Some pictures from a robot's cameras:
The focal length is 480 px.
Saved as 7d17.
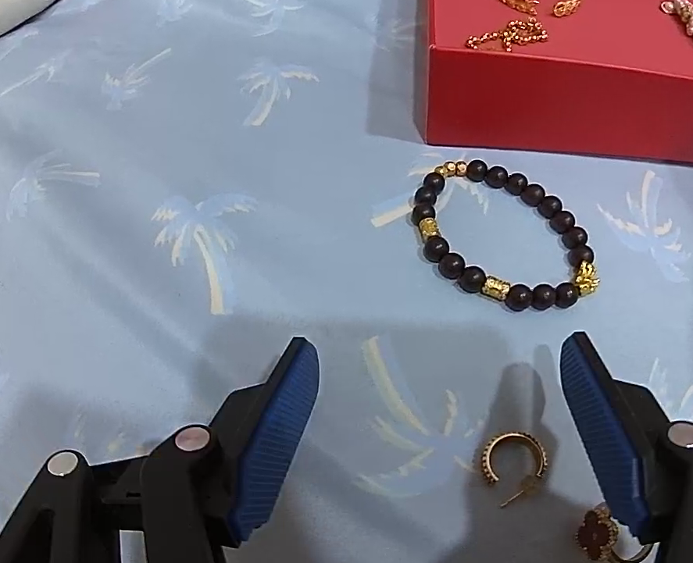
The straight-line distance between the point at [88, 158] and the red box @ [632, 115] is 9.2 in.
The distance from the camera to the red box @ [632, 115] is 6.1 in.
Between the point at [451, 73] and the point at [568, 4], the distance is 5.7 in.
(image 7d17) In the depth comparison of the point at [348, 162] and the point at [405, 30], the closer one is the point at [348, 162].
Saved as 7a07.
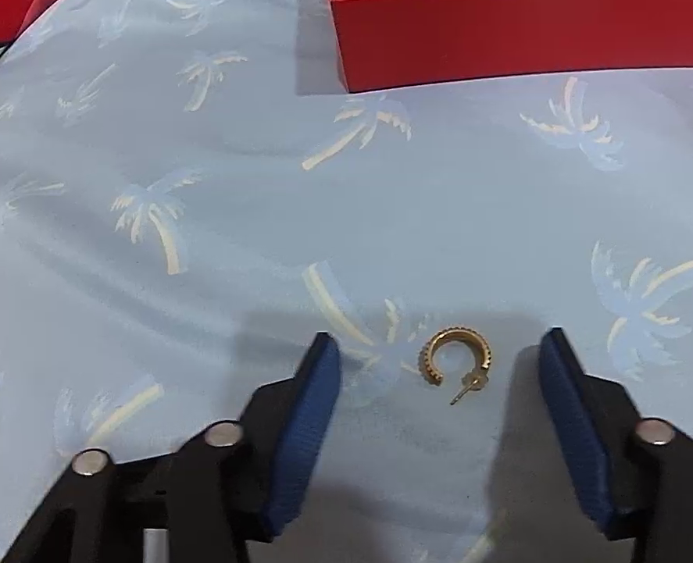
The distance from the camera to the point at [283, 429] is 3.4 in.
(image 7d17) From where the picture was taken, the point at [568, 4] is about 8.8 in away.
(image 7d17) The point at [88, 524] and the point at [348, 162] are 6.1 in apart.
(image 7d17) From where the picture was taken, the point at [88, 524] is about 2.5 in away.
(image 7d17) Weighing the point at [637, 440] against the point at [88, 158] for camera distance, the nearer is the point at [637, 440].
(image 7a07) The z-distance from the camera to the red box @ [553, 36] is 6.5 in.
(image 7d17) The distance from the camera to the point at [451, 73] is 6.0 in.
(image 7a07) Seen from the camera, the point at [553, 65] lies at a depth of 7.1 in.
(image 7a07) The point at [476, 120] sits 6.9 in from the camera.
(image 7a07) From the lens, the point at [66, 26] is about 11.7 in away.
